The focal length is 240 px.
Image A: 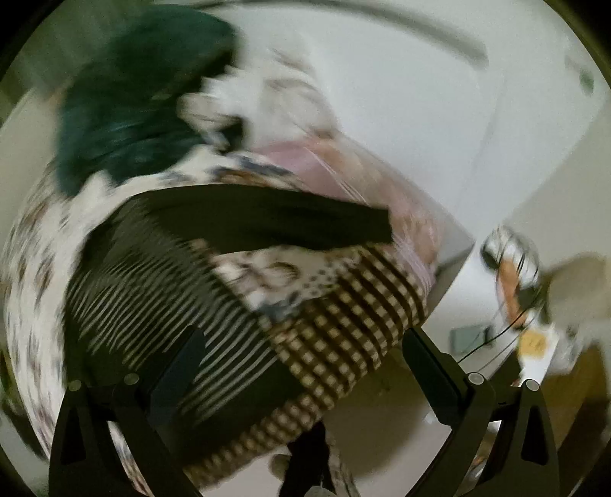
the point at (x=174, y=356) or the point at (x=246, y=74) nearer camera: The point at (x=174, y=356).
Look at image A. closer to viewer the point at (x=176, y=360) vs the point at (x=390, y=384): The point at (x=176, y=360).
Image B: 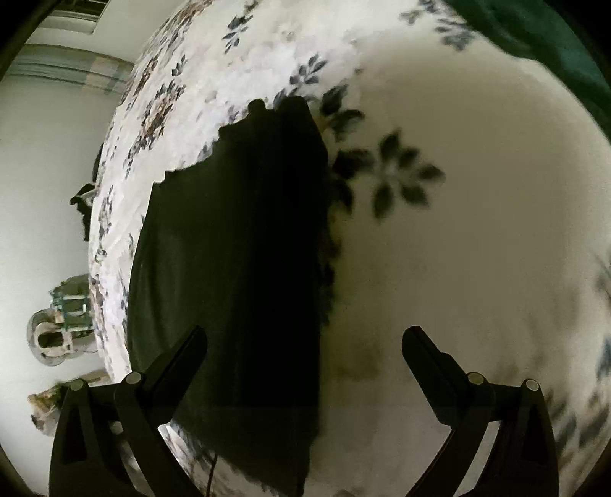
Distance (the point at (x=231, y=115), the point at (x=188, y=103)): 14.8 centimetres.
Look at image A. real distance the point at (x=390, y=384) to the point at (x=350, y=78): 90.4 centimetres.
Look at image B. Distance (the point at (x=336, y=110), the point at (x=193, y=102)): 26.5 centimetres.
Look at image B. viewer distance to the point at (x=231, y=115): 23.1 centimetres.
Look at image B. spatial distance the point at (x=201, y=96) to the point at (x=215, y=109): 6.9 centimetres.
